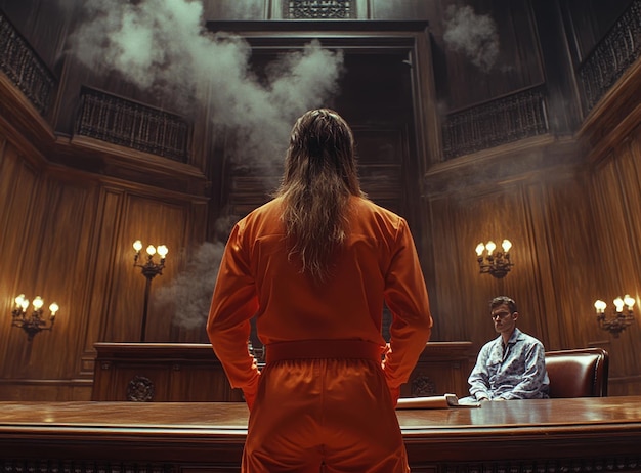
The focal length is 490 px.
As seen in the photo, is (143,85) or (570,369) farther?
(143,85)

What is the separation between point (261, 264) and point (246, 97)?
23.7 feet

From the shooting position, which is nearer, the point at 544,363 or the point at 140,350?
the point at 544,363

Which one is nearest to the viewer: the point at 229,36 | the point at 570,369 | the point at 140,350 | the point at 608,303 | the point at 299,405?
the point at 299,405

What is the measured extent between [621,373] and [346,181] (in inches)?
212

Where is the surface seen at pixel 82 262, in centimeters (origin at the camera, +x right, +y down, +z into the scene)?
(-307, 34, 634)

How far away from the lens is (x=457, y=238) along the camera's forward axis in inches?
272

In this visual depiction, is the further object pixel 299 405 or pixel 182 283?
pixel 182 283

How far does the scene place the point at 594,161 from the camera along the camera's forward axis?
6.14 meters

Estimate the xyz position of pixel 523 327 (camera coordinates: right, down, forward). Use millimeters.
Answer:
(2587, 1153, 6266)

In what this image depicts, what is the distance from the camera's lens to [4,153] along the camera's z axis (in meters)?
5.53

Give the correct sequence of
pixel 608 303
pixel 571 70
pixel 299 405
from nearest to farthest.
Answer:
1. pixel 299 405
2. pixel 608 303
3. pixel 571 70

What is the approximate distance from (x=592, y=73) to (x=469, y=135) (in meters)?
1.74

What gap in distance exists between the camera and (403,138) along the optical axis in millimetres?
8297

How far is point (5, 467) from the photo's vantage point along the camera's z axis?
144 centimetres

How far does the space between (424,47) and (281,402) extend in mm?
7791

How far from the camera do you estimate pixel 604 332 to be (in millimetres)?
5672

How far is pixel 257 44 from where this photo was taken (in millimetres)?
7988

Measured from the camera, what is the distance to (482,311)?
652 centimetres

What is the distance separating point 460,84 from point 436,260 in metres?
2.96

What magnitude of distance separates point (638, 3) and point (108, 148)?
674cm

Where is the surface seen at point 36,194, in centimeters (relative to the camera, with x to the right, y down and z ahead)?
(-358, -54, 620)

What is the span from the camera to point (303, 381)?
1.11 metres
